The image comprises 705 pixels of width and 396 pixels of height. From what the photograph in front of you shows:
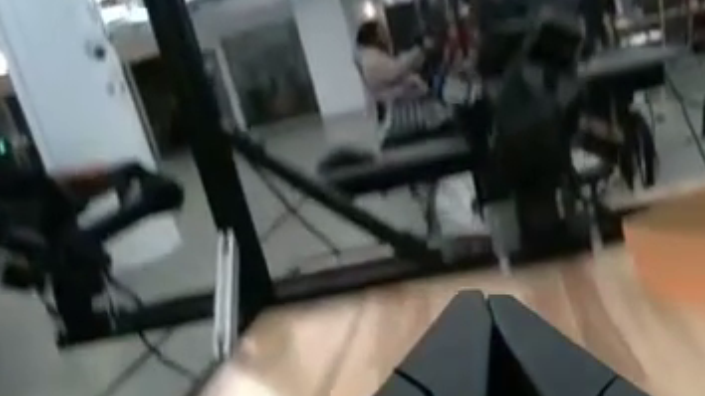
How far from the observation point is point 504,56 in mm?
628

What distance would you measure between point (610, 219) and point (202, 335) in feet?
1.68

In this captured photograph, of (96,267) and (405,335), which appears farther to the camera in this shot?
(96,267)

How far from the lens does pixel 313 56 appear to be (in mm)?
4691

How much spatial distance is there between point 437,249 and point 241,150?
0.860ft

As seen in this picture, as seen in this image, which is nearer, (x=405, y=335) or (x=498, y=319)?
(x=498, y=319)

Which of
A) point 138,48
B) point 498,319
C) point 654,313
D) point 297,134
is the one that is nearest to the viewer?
point 498,319

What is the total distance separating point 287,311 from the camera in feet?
2.64

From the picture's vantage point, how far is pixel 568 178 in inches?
29.10

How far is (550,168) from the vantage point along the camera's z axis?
0.73 m

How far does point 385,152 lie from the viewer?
4.441ft

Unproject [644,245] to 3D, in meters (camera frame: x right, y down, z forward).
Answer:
(0.272, 0.045, 0.575)

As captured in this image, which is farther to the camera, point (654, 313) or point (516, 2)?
point (516, 2)

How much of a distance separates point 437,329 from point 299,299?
0.76 m

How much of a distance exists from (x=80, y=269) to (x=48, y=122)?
9.867 feet

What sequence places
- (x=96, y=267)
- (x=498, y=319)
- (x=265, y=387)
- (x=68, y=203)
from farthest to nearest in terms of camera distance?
(x=96, y=267) → (x=68, y=203) → (x=265, y=387) → (x=498, y=319)

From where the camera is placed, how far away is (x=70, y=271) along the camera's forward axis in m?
0.86

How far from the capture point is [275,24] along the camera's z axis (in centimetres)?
467.9

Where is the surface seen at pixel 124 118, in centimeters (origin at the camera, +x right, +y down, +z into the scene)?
(-125.7, -44.3, 378.7)

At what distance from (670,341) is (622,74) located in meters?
0.88

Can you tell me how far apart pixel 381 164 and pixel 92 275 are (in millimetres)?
598

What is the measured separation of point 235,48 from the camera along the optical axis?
474.3cm

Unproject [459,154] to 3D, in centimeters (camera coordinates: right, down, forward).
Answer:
(21.3, -8.6, 126.7)
